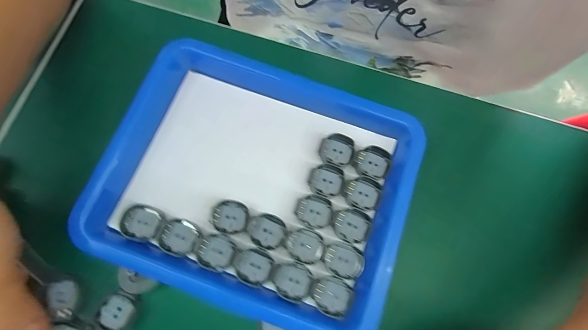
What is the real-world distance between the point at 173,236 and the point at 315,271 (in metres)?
0.106

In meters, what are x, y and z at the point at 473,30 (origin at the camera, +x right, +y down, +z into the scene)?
(0.136, -0.102, 0.228)

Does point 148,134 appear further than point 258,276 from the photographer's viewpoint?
Yes

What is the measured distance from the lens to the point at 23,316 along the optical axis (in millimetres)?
174

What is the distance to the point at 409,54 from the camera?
0.887 ft

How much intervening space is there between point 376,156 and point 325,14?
134 mm

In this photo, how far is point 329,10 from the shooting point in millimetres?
262

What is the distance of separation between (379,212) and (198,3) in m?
1.196

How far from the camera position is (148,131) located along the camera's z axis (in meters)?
0.238

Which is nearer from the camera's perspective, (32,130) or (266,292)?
(266,292)

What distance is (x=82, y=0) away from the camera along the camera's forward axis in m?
0.276

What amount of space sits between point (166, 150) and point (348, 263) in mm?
166

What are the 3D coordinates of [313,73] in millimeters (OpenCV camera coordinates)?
(18, -88, 290)

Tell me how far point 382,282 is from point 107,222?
20.2 cm

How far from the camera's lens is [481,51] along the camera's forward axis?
0.785 ft

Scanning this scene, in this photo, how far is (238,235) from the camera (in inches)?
8.67

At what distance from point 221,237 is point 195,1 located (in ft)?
3.875

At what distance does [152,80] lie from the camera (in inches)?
9.16

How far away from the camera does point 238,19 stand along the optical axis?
11.19 inches

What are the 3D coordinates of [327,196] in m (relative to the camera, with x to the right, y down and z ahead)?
(0.026, 0.024, 0.231)
